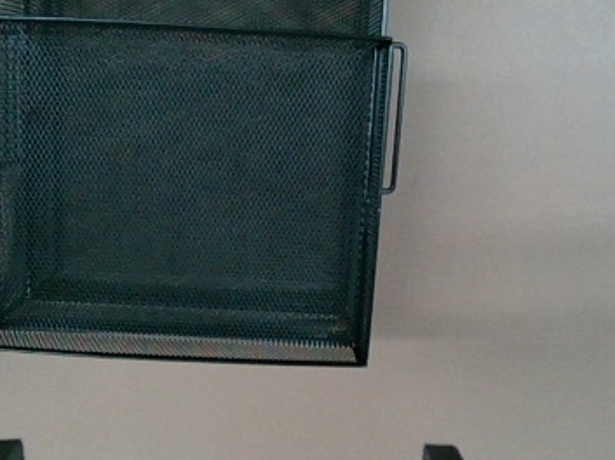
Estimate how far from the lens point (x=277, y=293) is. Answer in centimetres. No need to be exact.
Close to 56 centimeters.

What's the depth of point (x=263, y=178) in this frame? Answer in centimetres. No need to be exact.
Roughly 54 centimeters.

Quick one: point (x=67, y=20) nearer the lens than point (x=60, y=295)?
yes

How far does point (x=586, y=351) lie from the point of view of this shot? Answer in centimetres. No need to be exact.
About 59 centimeters from the camera.

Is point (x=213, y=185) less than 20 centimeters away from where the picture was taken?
no

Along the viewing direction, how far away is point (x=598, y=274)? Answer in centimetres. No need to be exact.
Roughly 58 centimeters.

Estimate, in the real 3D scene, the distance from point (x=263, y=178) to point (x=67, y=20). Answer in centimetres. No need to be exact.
~21 centimeters

